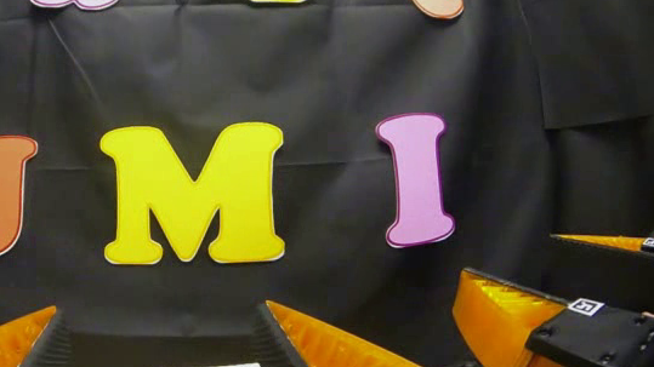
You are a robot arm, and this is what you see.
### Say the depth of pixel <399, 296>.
It's 800 millimetres away.

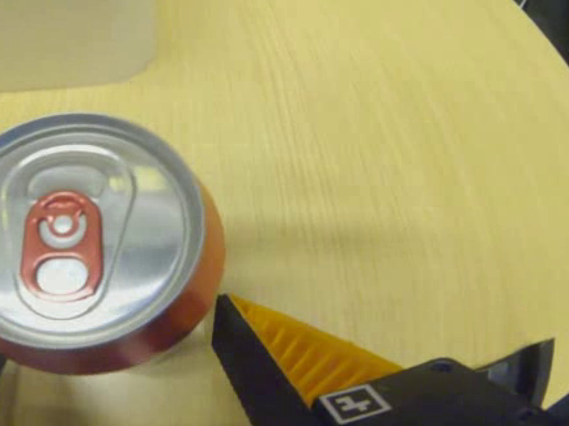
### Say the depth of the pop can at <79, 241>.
It's 85 millimetres away.

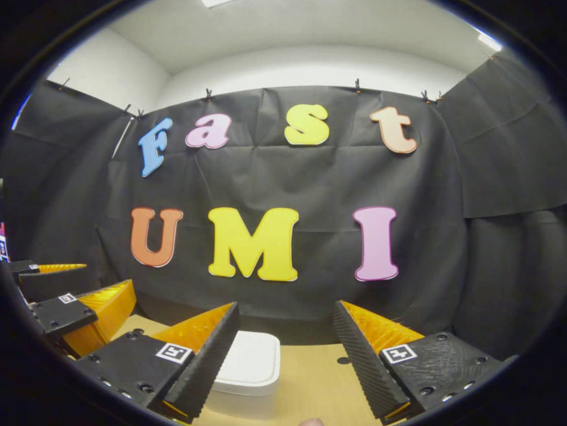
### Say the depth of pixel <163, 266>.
It's 719 millimetres away.

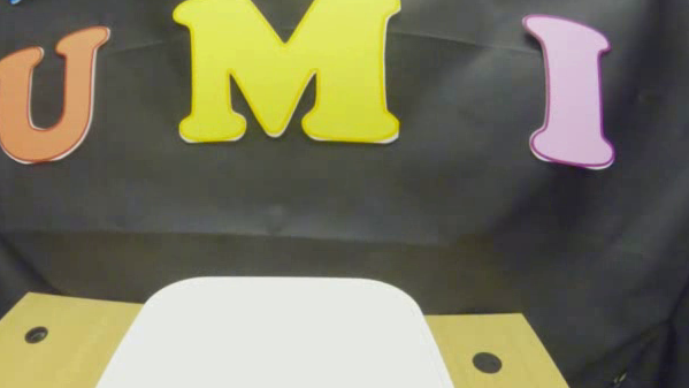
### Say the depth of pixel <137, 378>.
It's 152 millimetres away.

